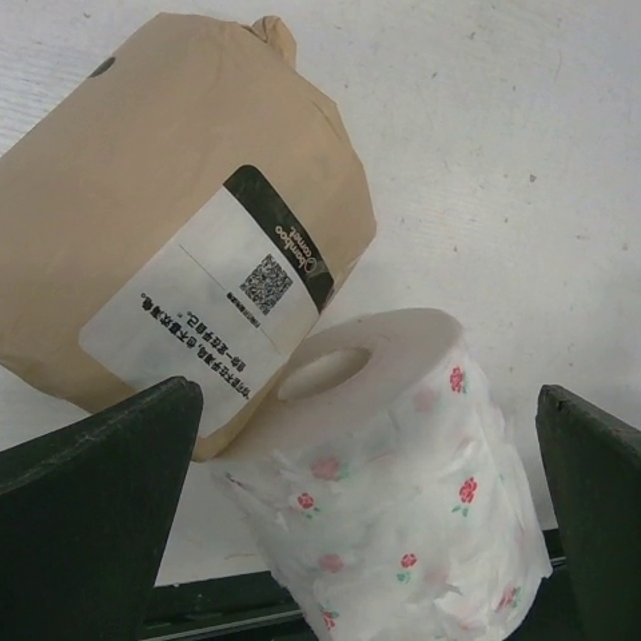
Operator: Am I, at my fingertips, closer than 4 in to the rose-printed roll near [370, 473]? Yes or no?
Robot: yes
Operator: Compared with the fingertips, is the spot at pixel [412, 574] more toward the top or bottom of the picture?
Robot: bottom
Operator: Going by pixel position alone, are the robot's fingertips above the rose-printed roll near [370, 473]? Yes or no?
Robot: yes
